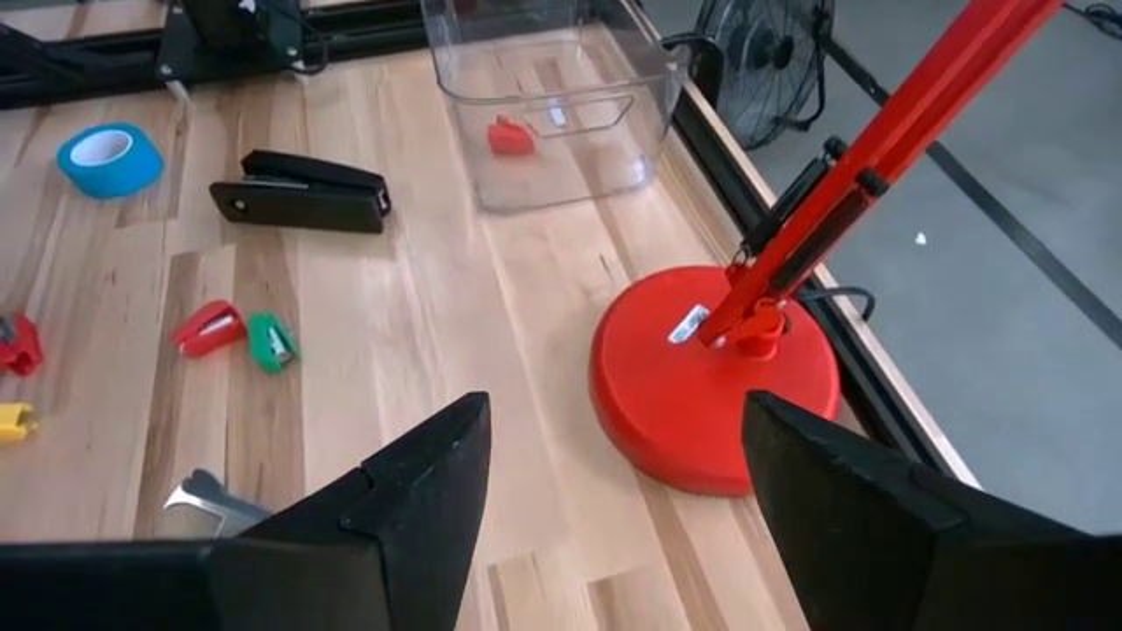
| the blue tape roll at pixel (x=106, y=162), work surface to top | 2.8 centimeters |
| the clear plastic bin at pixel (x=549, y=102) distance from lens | 35.3 centimeters |
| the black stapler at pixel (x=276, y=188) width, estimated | 5.5 centimeters |
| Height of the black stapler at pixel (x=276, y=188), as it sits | 2.9 centimeters |
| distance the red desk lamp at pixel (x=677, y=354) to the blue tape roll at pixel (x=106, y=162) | 44.8 centimeters |
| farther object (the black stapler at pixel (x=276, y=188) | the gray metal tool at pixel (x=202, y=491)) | the black stapler |
